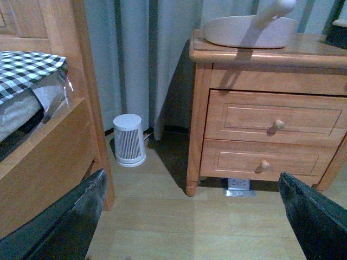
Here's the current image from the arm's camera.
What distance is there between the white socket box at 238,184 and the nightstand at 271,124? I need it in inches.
I'd say 12.8 in.
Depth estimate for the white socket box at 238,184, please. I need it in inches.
32.7 in.
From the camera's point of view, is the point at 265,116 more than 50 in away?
No.
